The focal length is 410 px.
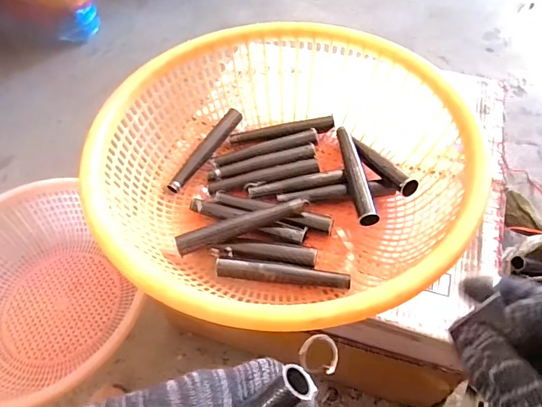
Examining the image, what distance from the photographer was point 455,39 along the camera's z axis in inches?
45.05

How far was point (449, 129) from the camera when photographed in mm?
450

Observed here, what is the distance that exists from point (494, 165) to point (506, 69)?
0.689 meters

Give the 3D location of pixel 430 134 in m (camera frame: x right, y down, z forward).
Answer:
(0.190, -0.082, 0.482)

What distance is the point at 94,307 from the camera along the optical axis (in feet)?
2.517

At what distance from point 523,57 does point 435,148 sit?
2.712 feet

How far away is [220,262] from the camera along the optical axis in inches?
17.60

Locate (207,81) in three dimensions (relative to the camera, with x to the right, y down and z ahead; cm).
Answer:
(-8.7, -16.7, 55.4)

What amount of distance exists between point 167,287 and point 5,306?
632 mm

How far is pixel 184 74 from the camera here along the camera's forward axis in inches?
20.94

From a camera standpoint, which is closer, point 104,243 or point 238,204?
point 104,243

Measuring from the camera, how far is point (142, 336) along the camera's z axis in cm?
72.7

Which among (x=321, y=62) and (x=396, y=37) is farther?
(x=396, y=37)

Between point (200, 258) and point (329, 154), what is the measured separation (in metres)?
0.228

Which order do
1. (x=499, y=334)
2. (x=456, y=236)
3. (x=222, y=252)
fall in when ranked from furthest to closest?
(x=222, y=252)
(x=456, y=236)
(x=499, y=334)

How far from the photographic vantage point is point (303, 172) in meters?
0.527

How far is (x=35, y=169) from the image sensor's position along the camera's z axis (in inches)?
40.17

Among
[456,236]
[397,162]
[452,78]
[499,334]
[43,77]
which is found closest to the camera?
[499,334]

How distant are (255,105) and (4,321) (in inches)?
24.41

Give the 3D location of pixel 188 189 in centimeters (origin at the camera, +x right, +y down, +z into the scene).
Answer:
(-11.0, -1.9, 53.7)

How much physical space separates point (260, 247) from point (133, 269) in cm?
16.4

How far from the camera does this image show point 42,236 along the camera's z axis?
0.828m

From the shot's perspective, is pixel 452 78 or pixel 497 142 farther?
pixel 452 78
